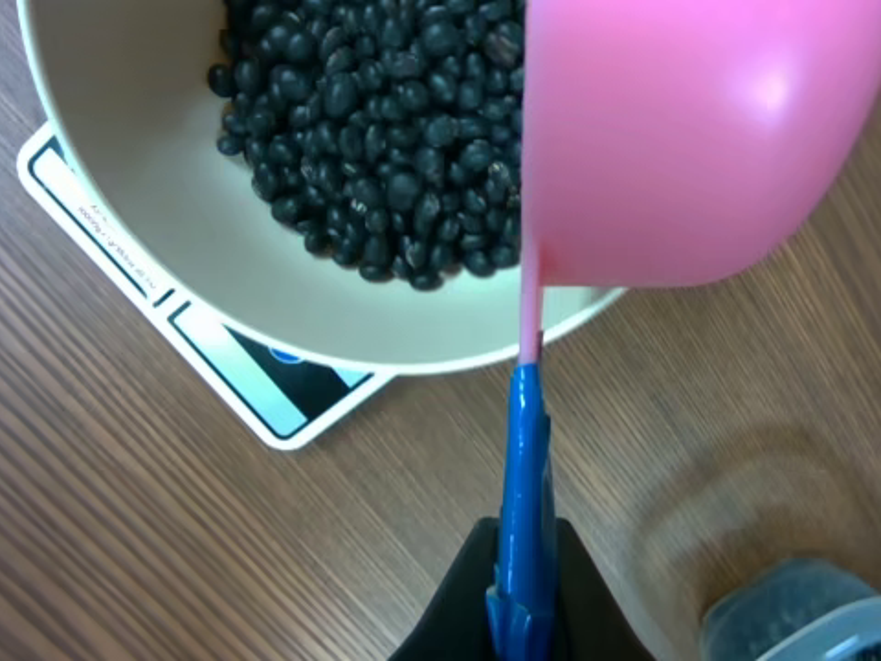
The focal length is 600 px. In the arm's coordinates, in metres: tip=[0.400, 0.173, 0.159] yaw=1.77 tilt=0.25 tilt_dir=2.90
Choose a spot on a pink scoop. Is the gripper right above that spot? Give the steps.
Pink scoop: pixel (702, 98)
Going straight down, the gripper lands at: (486, 330)
Error right in the image ≈ 0.023 m
Error up in the image ≈ 0.068 m
Image right, in the arm's axes = (cos(yaw), sin(yaw)) = (cos(1.77), sin(1.77)) = (-0.198, 0.980)
Image up, in the arm's axes = (-sin(yaw), cos(yaw)) = (-0.980, -0.198)
Move = error right · image right + error up · image up = 0.023 · (-0.198, 0.980) + 0.068 · (-0.980, -0.198) = (-0.071, 0.009) m
New position = tip + move = (0.400, 0.173) + (-0.071, 0.009) = (0.329, 0.182) m
Length of the move = √((-0.071)² + 0.009²) = 0.072 m
Lined up (within 0.02 m)? 0.072 ≥ 0.02, so no
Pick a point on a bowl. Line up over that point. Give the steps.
Bowl: pixel (122, 54)
Going straight down, the gripper lands at: (486, 330)
Error right in the image ≈ -0.098 m
Error up in the image ≈ 0.092 m
Image right, in the arm's axes = (cos(yaw), sin(yaw)) = (cos(1.77), sin(1.77)) = (-0.198, 0.980)
Image up, in the arm's axes = (-sin(yaw), cos(yaw)) = (-0.980, -0.198)
Move = error right · image right + error up · image up = -0.098 · (-0.198, 0.980) + 0.092 · (-0.980, -0.198) = (-0.071, -0.114) m
New position = tip + move = (0.400, 0.173) + (-0.071, -0.114) = (0.329, 0.059) m
Length of the move = √((-0.071)² + (-0.114)²) = 0.134 m
Lined up to begin with (within 0.02 m)? 0.134 ≥ 0.02, so no
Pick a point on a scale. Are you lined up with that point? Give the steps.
Scale: pixel (289, 395)
Going straight down, the gripper lands at: (486, 330)
Error right in the image ≈ -0.080 m
Error up in the image ≈ -0.023 m
Image right, in the arm's axes = (cos(yaw), sin(yaw)) = (cos(1.77), sin(1.77)) = (-0.198, 0.980)
Image up, in the arm's axes = (-sin(yaw), cos(yaw)) = (-0.980, -0.198)
Move = error right · image right + error up · image up = -0.080 · (-0.198, 0.980) + (-0.023) · (-0.980, -0.198) = (0.038, -0.074) m
New position = tip + move = (0.400, 0.173) + (0.038, -0.074) = (0.438, 0.099) m
Length of the move = √(0.038² + (-0.074)²) = 0.083 m
Lined up (within 0.02 m)? 0.083 ≥ 0.02, so no
